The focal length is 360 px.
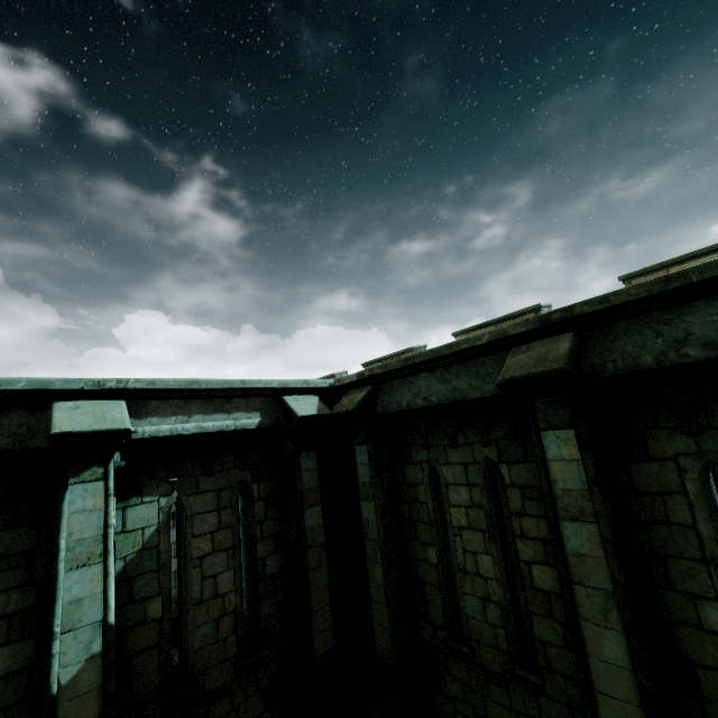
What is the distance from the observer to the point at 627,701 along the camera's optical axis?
3.28 metres

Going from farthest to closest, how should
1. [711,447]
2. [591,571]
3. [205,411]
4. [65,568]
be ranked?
[205,411] → [65,568] → [591,571] → [711,447]

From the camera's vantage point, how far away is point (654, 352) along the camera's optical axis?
342 cm

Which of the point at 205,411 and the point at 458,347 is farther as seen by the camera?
the point at 205,411

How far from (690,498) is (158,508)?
6240mm

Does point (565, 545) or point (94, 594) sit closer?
point (565, 545)

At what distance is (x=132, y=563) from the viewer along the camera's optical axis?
15.6 feet

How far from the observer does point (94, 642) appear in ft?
13.2

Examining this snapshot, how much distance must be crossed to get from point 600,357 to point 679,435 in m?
0.98

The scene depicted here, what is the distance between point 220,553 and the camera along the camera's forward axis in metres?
5.45

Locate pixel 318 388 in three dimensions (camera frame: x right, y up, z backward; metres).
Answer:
(-0.78, -0.57, -6.88)

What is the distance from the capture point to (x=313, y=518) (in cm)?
606

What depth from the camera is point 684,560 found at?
3369 mm

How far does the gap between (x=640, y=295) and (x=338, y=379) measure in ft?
15.8

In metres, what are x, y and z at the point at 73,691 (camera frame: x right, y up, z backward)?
(-3.04, -3.55, -3.83)

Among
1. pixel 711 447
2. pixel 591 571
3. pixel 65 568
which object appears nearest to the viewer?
pixel 711 447

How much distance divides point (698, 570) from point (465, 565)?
2.63 m

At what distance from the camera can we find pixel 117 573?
15.2 feet

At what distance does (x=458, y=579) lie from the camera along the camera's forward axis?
5.18 m

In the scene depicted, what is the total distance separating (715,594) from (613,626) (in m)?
0.91

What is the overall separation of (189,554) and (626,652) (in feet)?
17.3

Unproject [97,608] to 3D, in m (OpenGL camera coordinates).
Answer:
(-2.98, -2.84, -4.09)

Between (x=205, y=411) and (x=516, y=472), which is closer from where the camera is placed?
(x=516, y=472)
